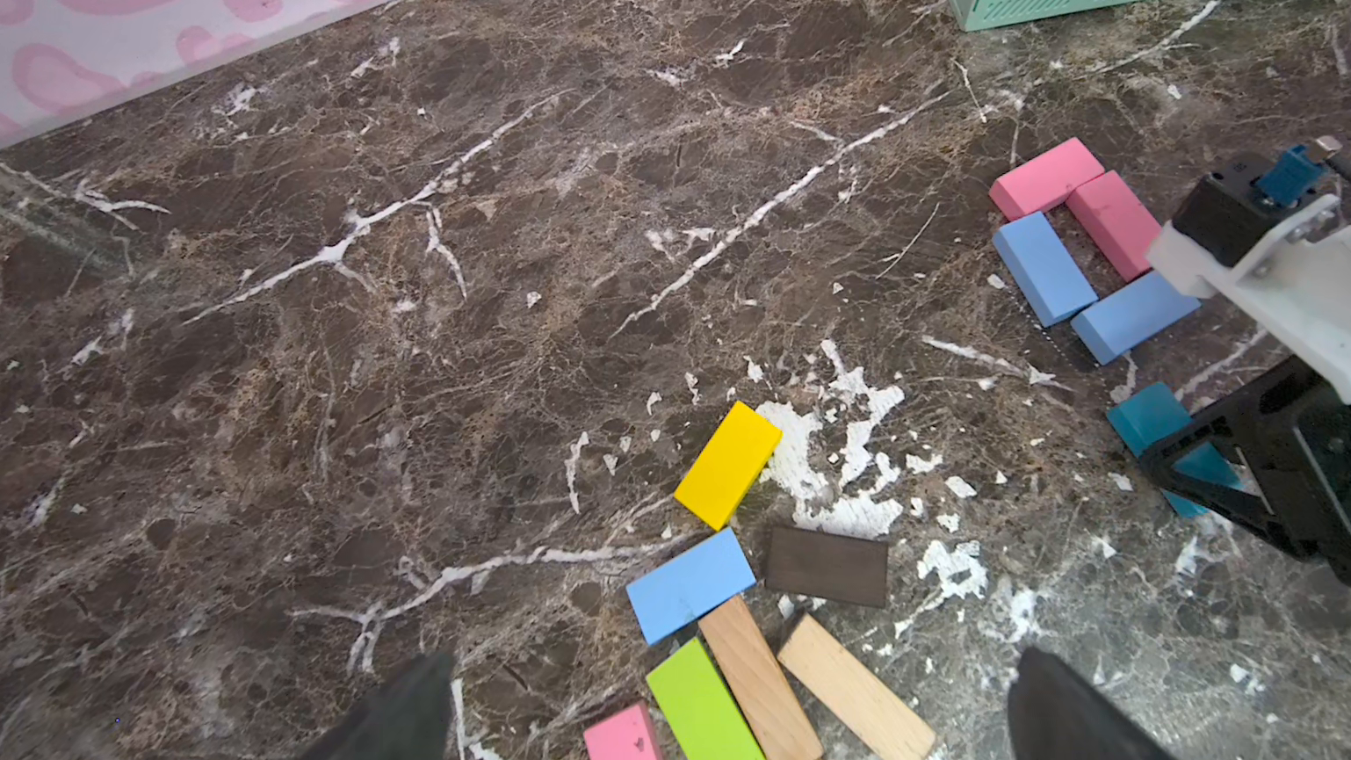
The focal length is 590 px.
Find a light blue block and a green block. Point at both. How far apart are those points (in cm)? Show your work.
Light blue block: pixel (704, 576), depth ≈ 29.5 cm
Green block: pixel (722, 752), depth ≈ 26.9 cm
Offset in the image plane ≈ 6.6 cm
Depth offset = 29.5 − 26.9 = 2.6 cm
Distance = √(offset in the image plane² + depth offset²) = √(6.6² + 2.6²) = 7.1 cm
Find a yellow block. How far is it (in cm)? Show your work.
Position in the image: (740, 448)
Opposite edges: (696, 513), (761, 417)
Size in the image = √((761 − 696)² + (513 − 417)²) = 116 px
Real size ≈ 5.8 cm
Depth = focal length × real size / size in the image = 590 × 5.8 / 116 = 29.5 cm
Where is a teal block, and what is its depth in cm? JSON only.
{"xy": [1149, 415], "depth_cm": 31.3}
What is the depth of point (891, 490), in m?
0.321
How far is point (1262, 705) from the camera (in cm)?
27.8
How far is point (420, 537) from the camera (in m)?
0.326
